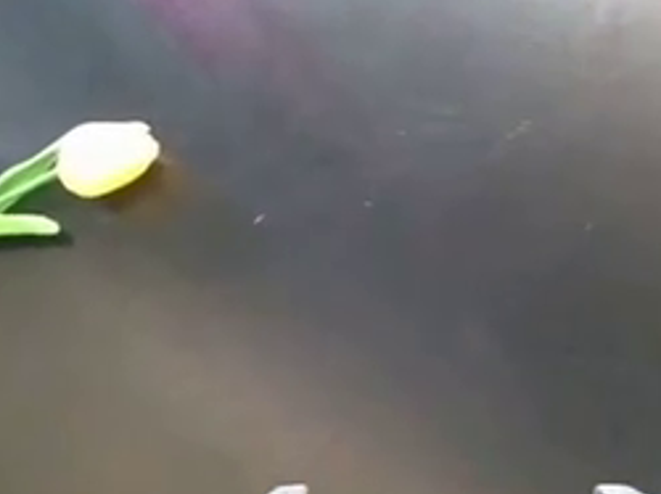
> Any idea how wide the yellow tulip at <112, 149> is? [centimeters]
I'd put it at 4.9 centimeters.
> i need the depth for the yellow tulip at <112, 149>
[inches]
Roughly 16.7 inches from the viewpoint.
